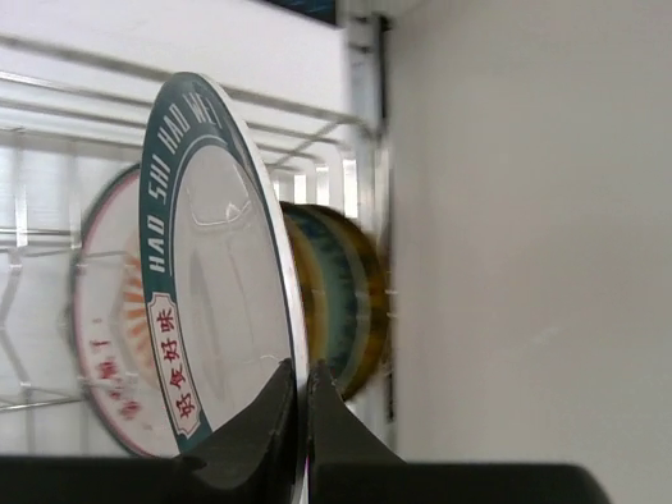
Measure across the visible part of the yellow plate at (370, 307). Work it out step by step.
Actual size ≈ 12.5 cm
Edge pixels: (327, 208), (361, 389)
Apparent size = √((361 − 327)² + (389 − 208)²) = 184 px
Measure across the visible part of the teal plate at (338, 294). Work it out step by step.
Actual size ≈ 12.4 cm
Edge pixels: (327, 208), (362, 388)
Apparent size = √((362 − 327)² + (388 − 208)²) = 183 px
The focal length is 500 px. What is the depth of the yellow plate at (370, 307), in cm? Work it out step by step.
Depth = focal length × actual size ÷ apparent size = 500 × 12.5 ÷ 184 = 34.0 cm
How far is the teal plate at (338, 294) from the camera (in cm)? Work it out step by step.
Depth = focal length × actual size ÷ apparent size = 500 × 12.4 ÷ 183 = 33.9 cm
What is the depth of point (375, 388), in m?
0.582
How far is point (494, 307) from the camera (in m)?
0.475
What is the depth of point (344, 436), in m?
0.088
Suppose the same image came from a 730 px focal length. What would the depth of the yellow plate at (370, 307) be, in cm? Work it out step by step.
Depth = focal length × actual size ÷ apparent size = 730 × 12.5 ÷ 184 = 49.6 cm
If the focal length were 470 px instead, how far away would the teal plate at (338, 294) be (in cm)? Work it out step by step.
Depth = focal length × actual size ÷ apparent size = 470 × 12.4 ÷ 183 = 31.8 cm
